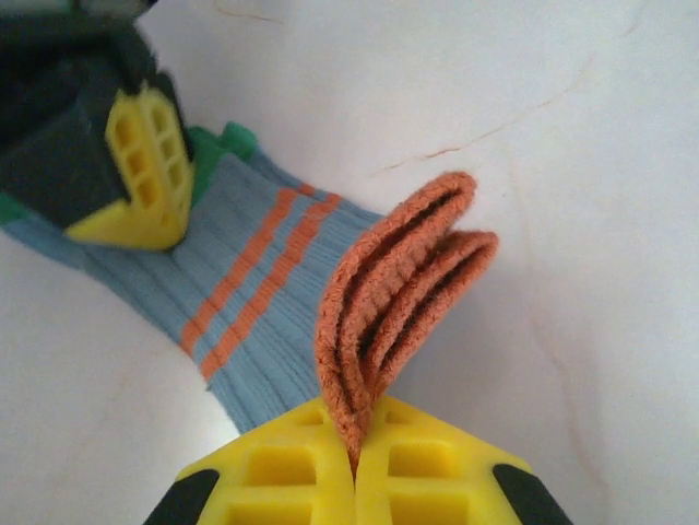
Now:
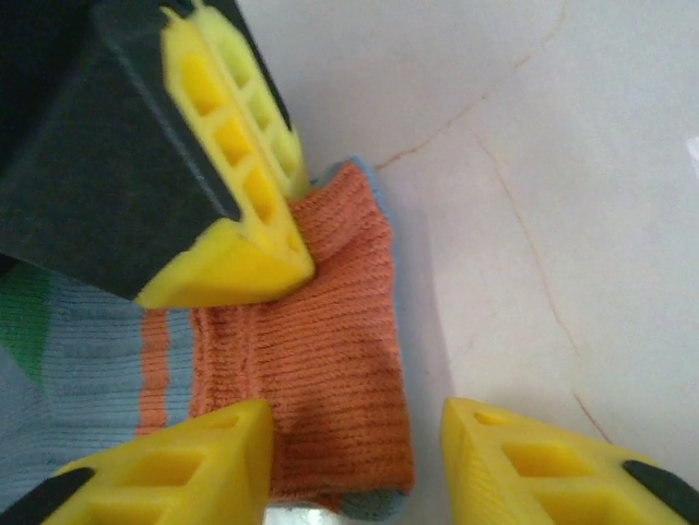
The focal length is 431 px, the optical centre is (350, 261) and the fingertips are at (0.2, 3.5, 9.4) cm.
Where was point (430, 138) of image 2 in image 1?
[470, 143]
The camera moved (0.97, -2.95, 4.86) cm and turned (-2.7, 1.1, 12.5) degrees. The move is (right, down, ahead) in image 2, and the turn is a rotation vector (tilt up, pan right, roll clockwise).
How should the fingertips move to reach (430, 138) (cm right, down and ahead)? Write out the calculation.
Match in image 1: (470, 143)
Lens distortion: small
Corrected for the turn = (470, 143) rotated by (2.7, -1.1, -12.5) degrees = (432, 99)
Parallax in y = 99 - 138 = -39 px
Pixels from centre = 99 - 261 = -162 px
Depth = (focal length × move down - pixels from centre × move ahead) / parallax = (431 × (-2.95) - (-162) × 4.86) / (-39) = (-1271.45 - (-787.32)) / (-39) = -484.13 / (-39) = 12.4 cm
Right of the camera = (x - centre x) × depth / focal length = (430 - 350) × 12.4 / 431 = 2.3 cm
Down from the camera = (y - centre y) × depth / focal length = (138 - 261) × 12.4 / 431 = -3.5 cm
Offset = (right, down, depth) - fingertips = (2.3, -3.5, 12.4) - (0.2, 3.5, 9.4) = (2.1, -7.0, 3.0) cm
Between the fingers? no
